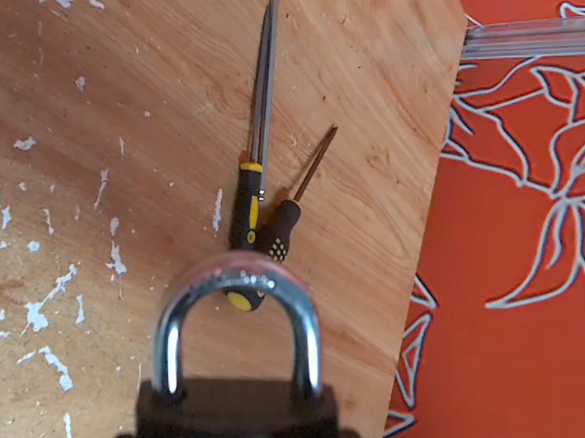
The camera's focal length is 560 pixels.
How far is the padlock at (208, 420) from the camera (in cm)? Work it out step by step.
Real span ~ 3.1 cm
Edge pixels: (136, 420), (337, 420)
Span in the image = 337 - 136 = 201 px
Distance = focal length * real span / span in the image = 560 * 3.1 / 201 = 8.6 cm
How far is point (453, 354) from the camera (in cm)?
69.6
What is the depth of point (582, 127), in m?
0.716
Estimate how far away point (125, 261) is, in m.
0.337
